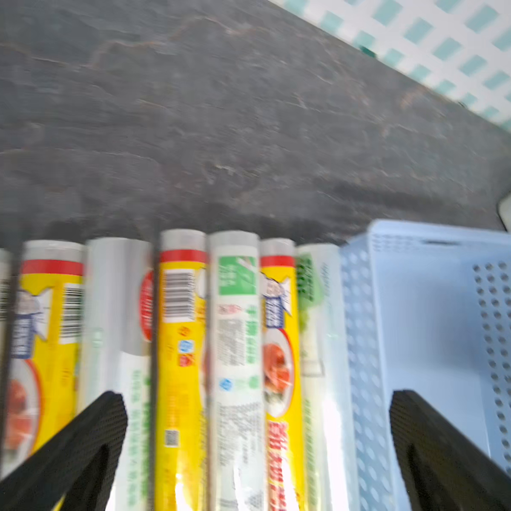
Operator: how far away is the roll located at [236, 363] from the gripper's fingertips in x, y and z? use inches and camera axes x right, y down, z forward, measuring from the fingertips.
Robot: (-0.5, 1.4, 5.3)
